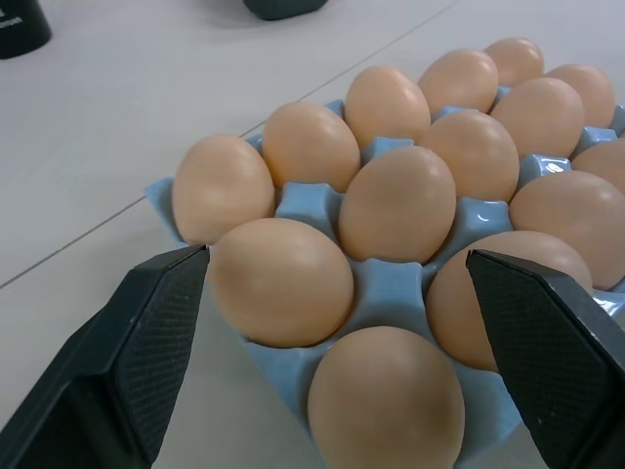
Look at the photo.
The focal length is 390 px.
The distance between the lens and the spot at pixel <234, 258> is 11 centimeters.
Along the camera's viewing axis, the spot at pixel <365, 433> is 8 centimeters out.
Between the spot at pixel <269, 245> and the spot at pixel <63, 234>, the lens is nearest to the spot at pixel <269, 245>.
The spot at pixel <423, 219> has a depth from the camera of 12 centimeters.
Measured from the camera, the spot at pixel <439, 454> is 8 centimeters away.
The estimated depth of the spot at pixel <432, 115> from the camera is 17 centimeters.
